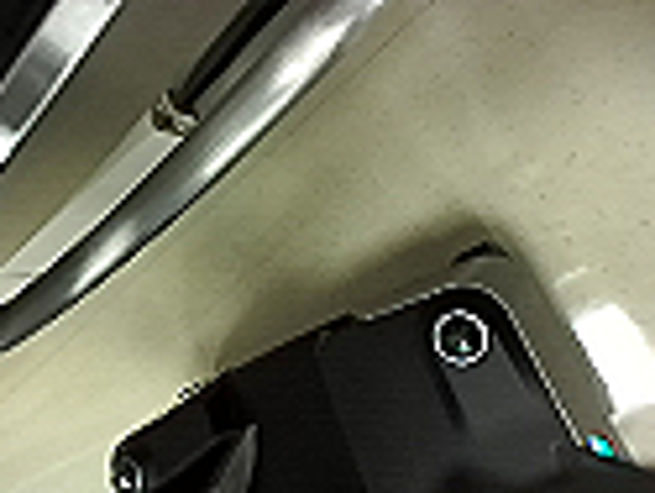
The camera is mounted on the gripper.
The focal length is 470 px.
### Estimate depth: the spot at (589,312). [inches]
27.6 inches

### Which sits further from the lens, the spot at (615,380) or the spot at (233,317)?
The spot at (233,317)

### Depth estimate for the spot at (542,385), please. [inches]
17.7 inches

